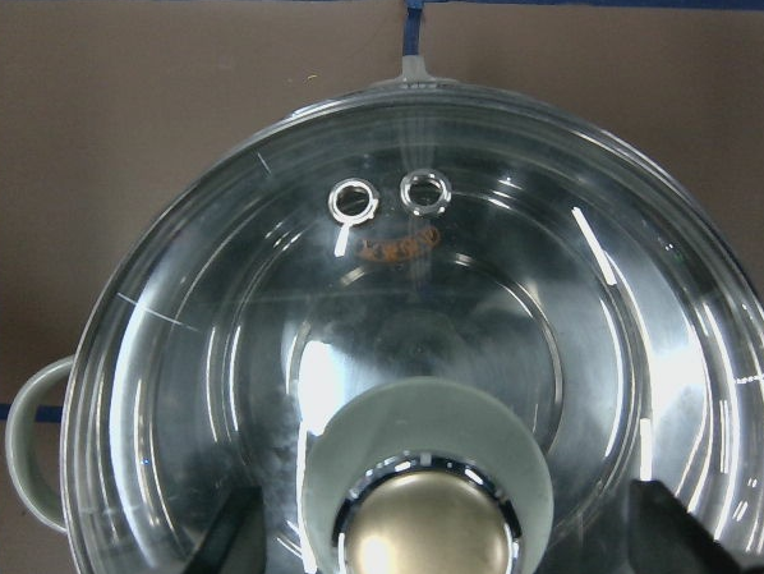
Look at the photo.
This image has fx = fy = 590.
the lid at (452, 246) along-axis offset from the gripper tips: 12 cm
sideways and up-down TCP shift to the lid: right by 1 cm / up by 6 cm
